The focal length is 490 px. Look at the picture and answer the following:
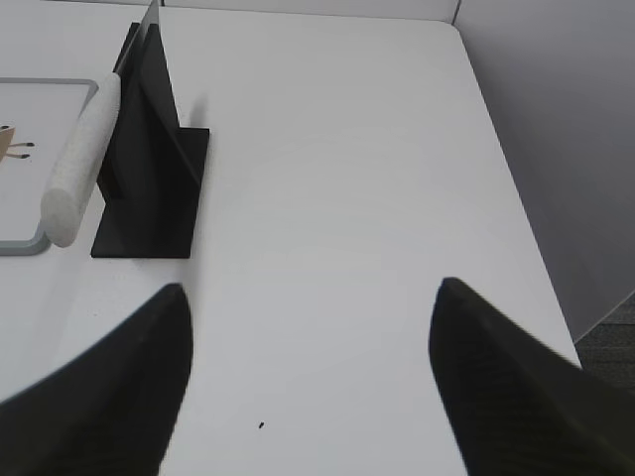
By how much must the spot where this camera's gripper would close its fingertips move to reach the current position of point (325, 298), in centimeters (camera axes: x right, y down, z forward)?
(0.7, 3.9, 27.0)

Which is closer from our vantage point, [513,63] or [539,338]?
[539,338]

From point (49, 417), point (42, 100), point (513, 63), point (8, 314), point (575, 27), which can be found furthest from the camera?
point (513, 63)

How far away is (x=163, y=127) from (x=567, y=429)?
375 mm

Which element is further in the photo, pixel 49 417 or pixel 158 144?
pixel 158 144

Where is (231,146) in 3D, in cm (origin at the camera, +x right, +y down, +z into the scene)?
(-8.8, -7.4, 49.1)

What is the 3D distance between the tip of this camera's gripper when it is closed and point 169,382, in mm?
37

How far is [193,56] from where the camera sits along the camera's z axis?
1.897 feet

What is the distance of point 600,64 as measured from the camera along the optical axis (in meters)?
0.538

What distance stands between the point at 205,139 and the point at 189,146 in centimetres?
1.9

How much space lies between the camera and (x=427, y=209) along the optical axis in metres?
0.459

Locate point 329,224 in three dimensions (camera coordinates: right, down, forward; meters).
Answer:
(0.010, 0.005, 0.439)

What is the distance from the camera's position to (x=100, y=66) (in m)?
0.551

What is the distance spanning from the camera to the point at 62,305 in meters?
0.371

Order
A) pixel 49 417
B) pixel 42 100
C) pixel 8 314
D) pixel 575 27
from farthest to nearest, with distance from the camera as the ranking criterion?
pixel 575 27 → pixel 42 100 → pixel 8 314 → pixel 49 417

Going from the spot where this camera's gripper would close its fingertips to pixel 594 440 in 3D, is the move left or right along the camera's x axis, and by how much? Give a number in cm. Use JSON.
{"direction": "right", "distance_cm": 3.5}

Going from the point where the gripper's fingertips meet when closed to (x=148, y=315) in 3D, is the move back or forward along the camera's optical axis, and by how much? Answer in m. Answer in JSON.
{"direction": "back", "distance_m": 0.023}

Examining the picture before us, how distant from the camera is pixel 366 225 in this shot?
441mm

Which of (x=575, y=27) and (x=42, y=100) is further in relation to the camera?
(x=575, y=27)

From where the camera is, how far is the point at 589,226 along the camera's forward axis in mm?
613

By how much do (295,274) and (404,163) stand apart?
174 mm

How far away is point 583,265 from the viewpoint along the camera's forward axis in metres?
0.641

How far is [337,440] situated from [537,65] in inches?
20.12

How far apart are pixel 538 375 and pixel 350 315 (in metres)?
0.310

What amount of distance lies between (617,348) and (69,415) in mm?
1364

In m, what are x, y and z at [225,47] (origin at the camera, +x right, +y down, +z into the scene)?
(-0.114, -0.209, 0.595)

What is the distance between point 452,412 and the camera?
10.8cm
